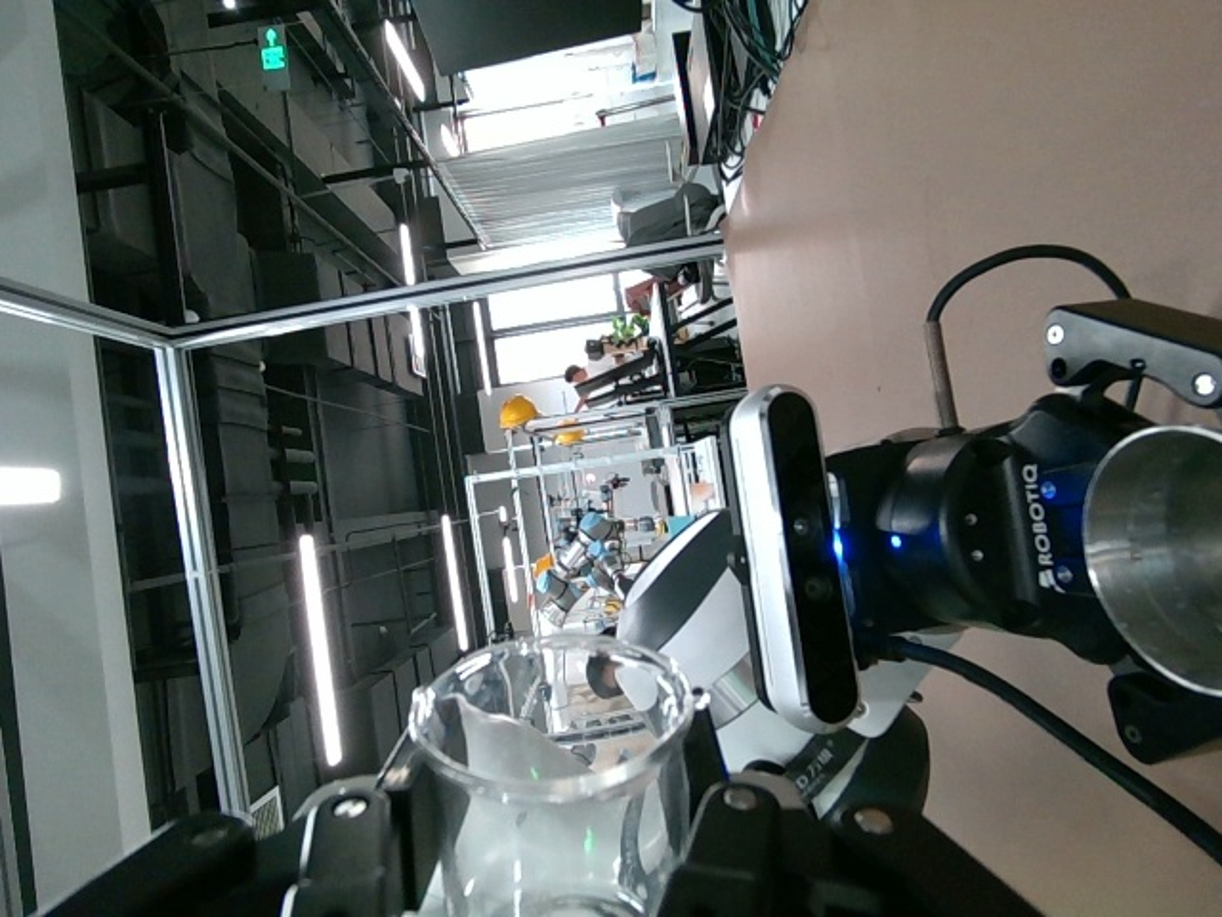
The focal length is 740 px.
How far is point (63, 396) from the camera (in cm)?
246.5
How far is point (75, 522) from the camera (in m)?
2.433
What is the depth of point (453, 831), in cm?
12.9
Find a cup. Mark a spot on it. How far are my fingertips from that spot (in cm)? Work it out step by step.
Where the fingertips would meet: at (566, 731), depth ≈ 16.4 cm
Cup: at (548, 736), depth ≈ 16.0 cm
Ahead = object depth − fingertip depth = 16.0 − 16.4 = -0.4 cm
Right of the fingertips ≈ -0.4 cm
Down from the fingertips ≈ 0.0 cm
Distance = √(ahead² + right² + down²) = √((-0.4)² + (-0.4)² + 0.0²) = 0.6 cm
